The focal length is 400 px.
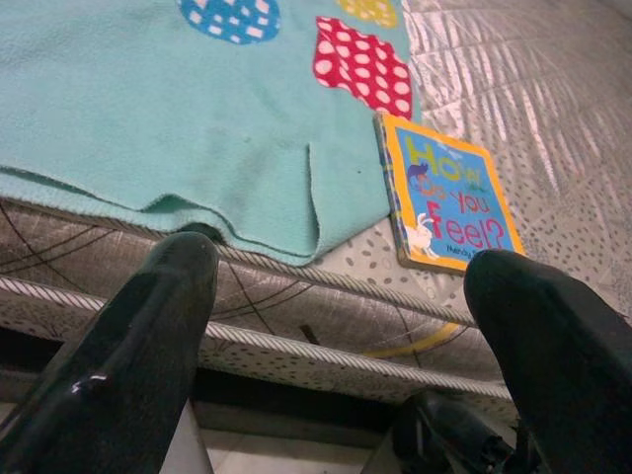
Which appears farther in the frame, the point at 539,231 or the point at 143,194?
the point at 539,231

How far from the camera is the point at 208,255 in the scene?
3.77 inches

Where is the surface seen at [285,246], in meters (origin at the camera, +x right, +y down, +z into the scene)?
(-0.026, 0.007, 0.304)

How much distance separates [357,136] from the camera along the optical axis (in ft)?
1.375

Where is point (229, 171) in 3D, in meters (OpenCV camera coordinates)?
(-0.072, -0.052, 0.317)

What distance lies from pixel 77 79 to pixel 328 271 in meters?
0.245

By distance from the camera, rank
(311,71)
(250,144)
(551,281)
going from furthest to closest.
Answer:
(311,71) → (250,144) → (551,281)

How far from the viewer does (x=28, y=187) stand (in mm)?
250

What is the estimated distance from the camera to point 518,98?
2.176 ft

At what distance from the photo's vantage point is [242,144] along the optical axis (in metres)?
0.340

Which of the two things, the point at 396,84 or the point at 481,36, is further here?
the point at 481,36

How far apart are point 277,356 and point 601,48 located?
47.77 inches

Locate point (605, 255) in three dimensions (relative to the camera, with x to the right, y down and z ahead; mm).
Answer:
(375, 24, 519)

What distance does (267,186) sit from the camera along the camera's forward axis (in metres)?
0.327

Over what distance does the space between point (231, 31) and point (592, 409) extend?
1.488ft

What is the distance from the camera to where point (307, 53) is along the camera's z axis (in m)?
0.457

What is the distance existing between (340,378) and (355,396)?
0.084 meters

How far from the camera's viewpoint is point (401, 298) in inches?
13.31

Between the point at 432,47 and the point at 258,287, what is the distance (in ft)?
1.703

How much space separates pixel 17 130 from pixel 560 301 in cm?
32.2

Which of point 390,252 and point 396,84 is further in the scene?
point 396,84

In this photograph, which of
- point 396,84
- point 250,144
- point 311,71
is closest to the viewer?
point 250,144

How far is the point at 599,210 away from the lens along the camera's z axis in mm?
575
